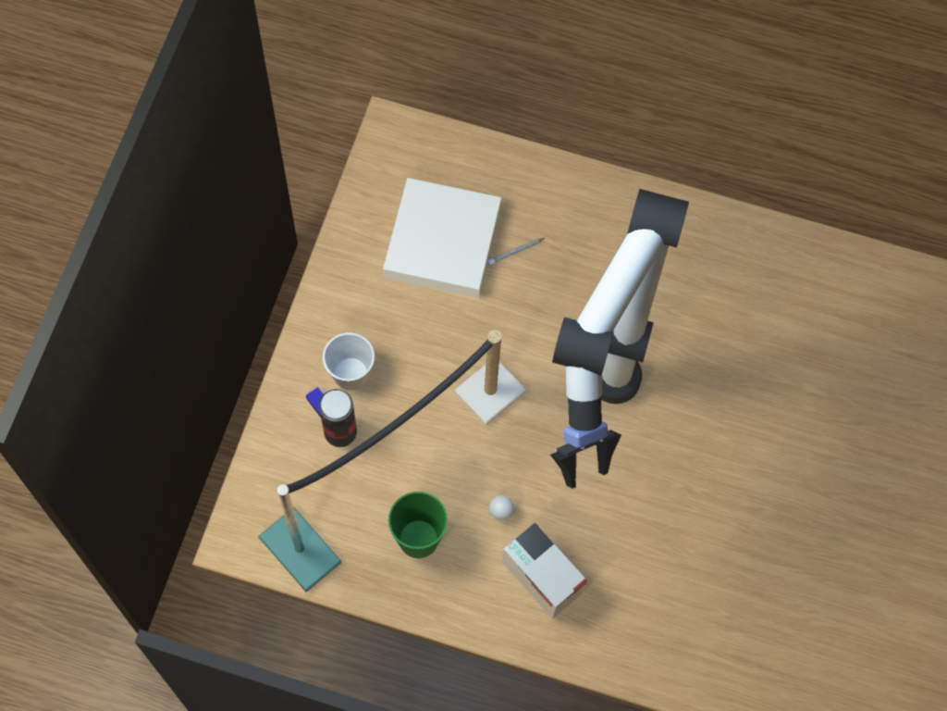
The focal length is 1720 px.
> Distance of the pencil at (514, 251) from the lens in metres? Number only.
2.88
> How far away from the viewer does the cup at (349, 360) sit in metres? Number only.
2.81
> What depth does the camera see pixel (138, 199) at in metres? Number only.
2.55
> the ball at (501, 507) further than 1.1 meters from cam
Yep
